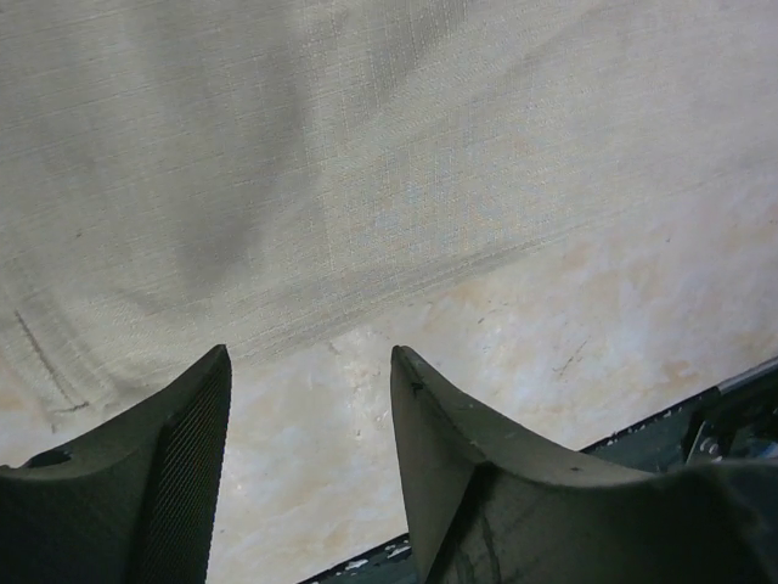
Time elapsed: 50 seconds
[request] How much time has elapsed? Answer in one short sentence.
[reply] 50 seconds have elapsed.
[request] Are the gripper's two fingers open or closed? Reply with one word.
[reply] Open
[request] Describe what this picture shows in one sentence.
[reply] Two dark gripper fingers point toward a pale, slightly wrinkled cloth lying on a mottled cream surface with a dark edge.
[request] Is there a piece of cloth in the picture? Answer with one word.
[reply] Yes
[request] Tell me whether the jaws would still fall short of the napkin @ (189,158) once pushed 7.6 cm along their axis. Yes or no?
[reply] no
